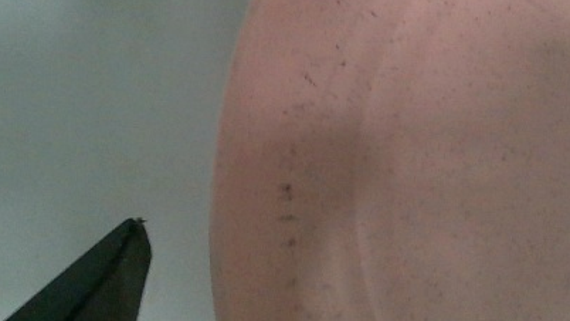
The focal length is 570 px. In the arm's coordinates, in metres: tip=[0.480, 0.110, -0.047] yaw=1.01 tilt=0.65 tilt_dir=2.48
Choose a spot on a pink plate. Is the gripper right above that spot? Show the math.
Pink plate: at (496, 47)
Going straight down, the gripper lands at: (334, 214)
Gap right in the picture ≈ 0.040 m
Gap up in the picture ≈ 0.040 m
Picture right, in the arm's axes = (cos(yaw), sin(yaw)) = (cos(1.01), sin(1.01)) = (0.532, 0.847)
Picture up, in the arm's axes = (-sin(yaw), cos(yaw)) = (-0.847, 0.532)
Move = gap right × picture right + gap up × picture up = 0.040 × (0.532, 0.847) + 0.040 × (-0.847, 0.532) = (-0.013, 0.055) m
Target = tip + move = (0.480, 0.110) + (-0.013, 0.055) = (0.467, 0.165) m
Length of the move = √((-0.013)² + 0.055²) = 0.057 m
Lined up (within 0.02 m)? 0.057 ≥ 0.02, so no
